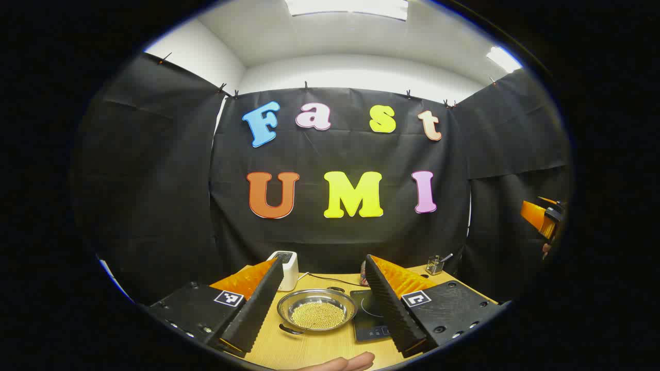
Point <405, 106> or the pot at <316, 308>, which one's closer?
(1) point <405, 106>
(2) the pot at <316, 308>
Answer:
2
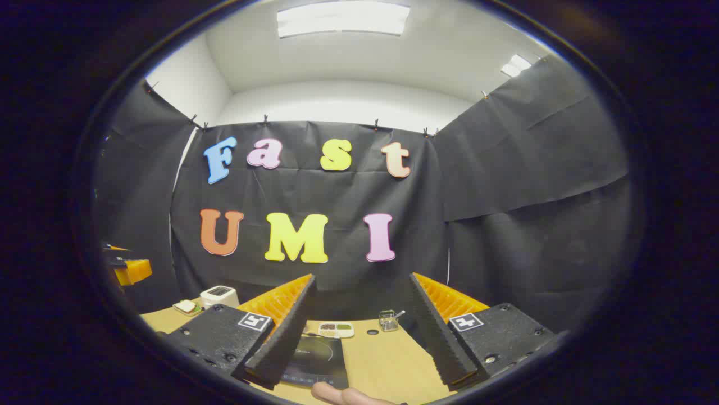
Point <232, 211> or point <396, 175>, which one's closer?
(1) point <232, 211>
(2) point <396, 175>
Answer:
1
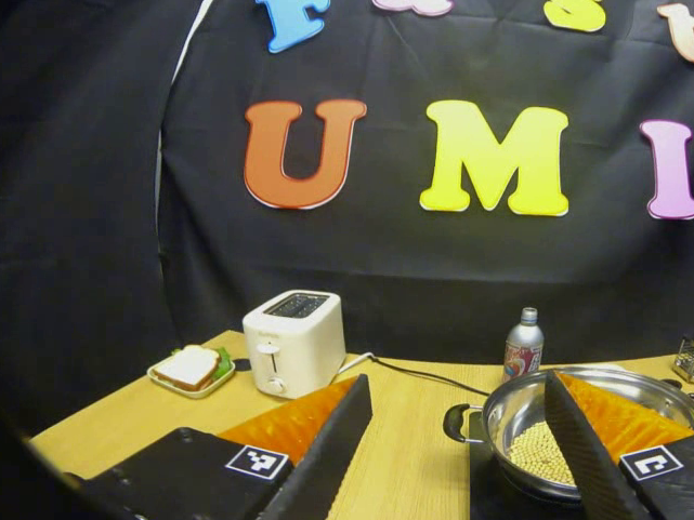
The white toaster at <295, 342> or the pot at <534, 447>, which one's closer?
(1) the pot
(2) the white toaster
Answer:
1
